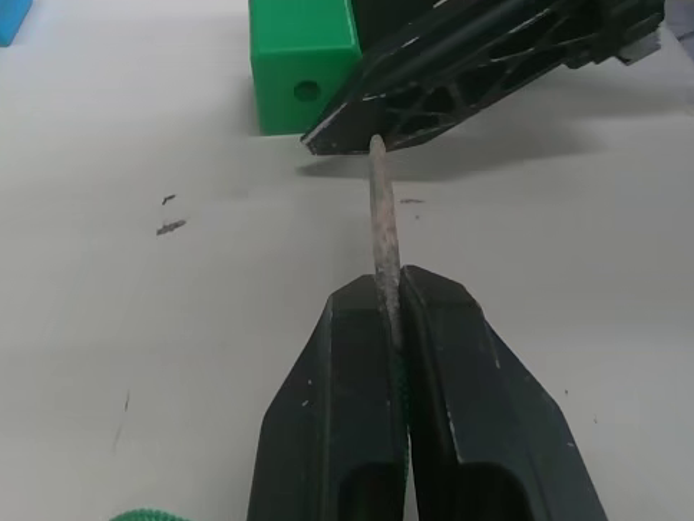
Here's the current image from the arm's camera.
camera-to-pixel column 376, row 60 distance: 13.0 cm
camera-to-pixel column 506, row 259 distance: 13.8 cm
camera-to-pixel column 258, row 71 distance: 14.4 cm
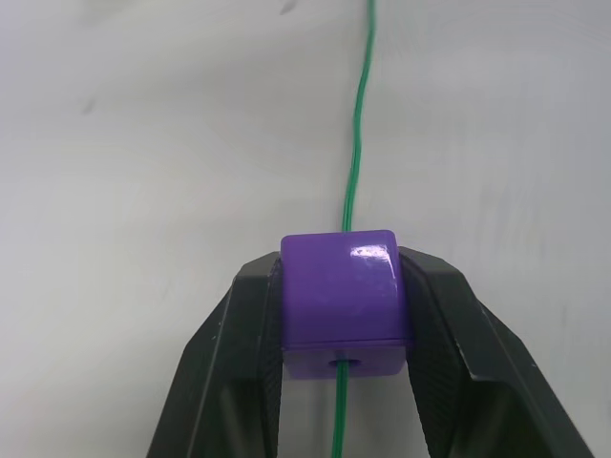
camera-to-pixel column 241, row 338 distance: 6.4 cm
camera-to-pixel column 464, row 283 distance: 7.2 cm
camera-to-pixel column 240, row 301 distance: 7.1 cm
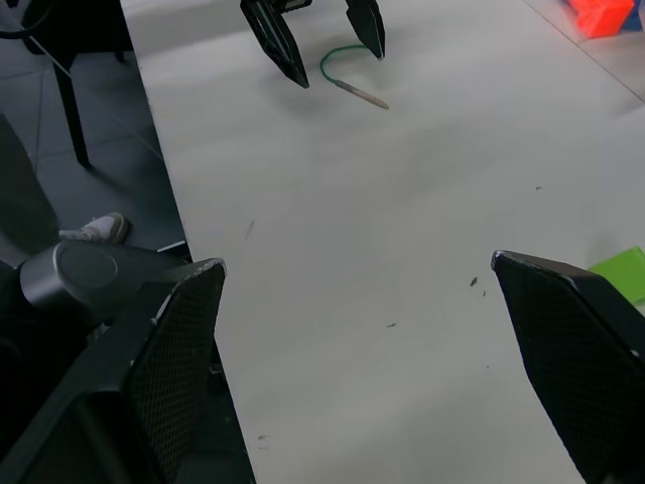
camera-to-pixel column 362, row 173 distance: 30.3 cm
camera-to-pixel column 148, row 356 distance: 6.1 cm
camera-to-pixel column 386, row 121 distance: 33.2 cm
